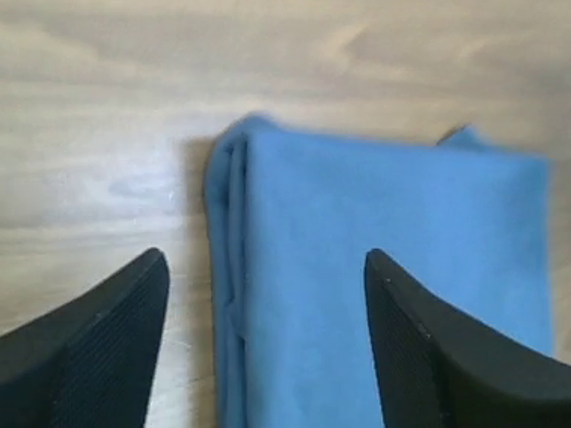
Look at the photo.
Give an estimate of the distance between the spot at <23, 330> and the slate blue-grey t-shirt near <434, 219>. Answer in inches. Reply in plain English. The distance separating the spot at <23, 330> and the slate blue-grey t-shirt near <434, 219> is roughly 12.1 inches.
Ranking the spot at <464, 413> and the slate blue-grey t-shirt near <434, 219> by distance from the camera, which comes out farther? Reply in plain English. Given the spot at <464, 413> and the slate blue-grey t-shirt near <434, 219>, the farther one from the lens is the slate blue-grey t-shirt near <434, 219>.
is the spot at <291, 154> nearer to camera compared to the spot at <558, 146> yes
